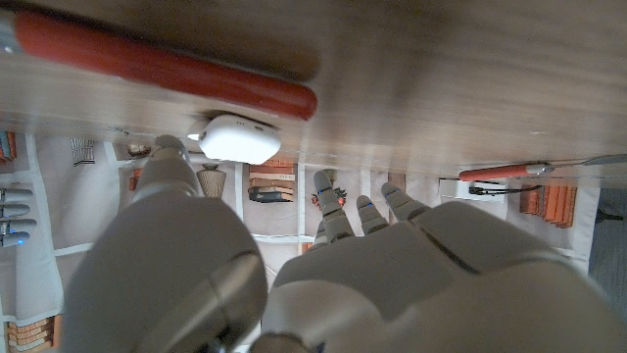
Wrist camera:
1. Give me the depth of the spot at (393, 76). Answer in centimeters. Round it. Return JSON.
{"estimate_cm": 8}
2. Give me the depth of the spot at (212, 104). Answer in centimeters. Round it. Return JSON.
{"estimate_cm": 13}
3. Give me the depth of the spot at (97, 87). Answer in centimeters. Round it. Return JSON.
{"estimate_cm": 12}
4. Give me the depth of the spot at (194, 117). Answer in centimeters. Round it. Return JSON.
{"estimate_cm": 17}
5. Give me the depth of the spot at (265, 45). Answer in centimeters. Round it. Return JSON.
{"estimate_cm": 7}
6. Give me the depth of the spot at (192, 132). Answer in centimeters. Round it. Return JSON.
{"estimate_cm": 16}
